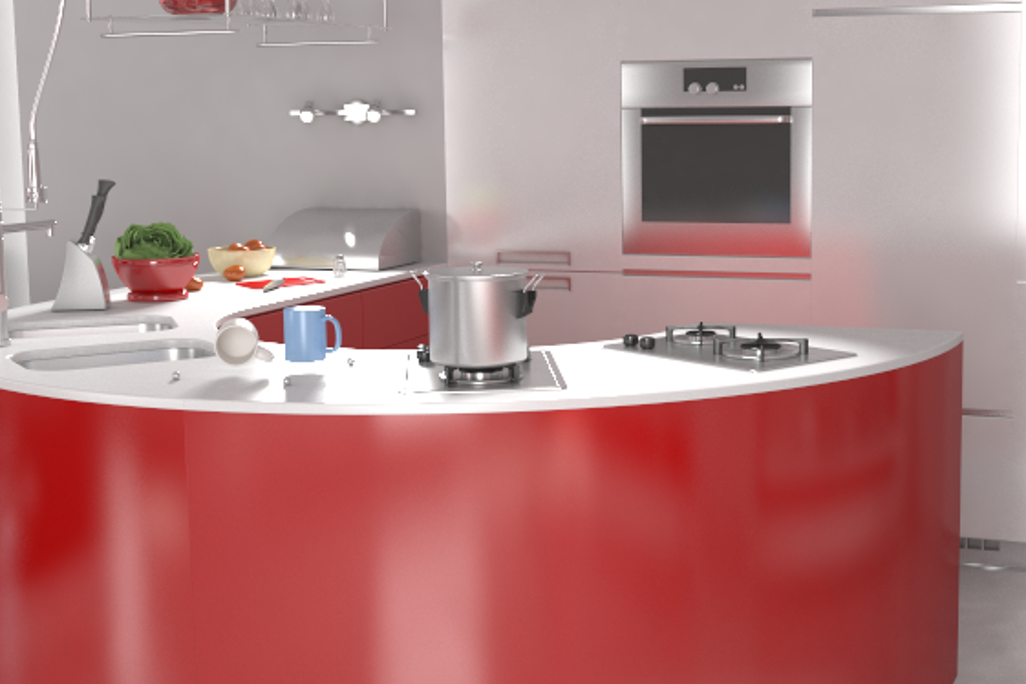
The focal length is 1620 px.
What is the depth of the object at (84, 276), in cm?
413.1
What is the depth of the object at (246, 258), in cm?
493.1
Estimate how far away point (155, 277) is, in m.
4.281
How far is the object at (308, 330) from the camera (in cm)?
313.2
